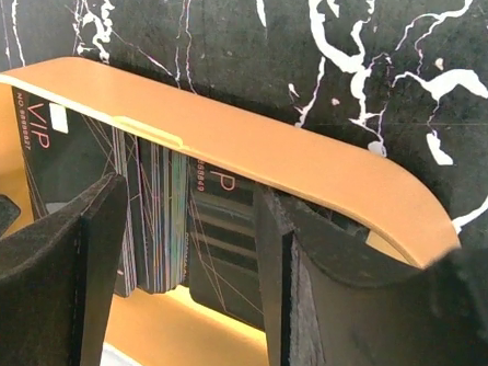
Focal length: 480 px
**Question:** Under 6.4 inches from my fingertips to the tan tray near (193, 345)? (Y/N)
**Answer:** Y

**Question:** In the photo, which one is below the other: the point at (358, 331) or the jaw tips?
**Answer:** the point at (358, 331)

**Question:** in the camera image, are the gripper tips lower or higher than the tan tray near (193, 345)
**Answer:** higher

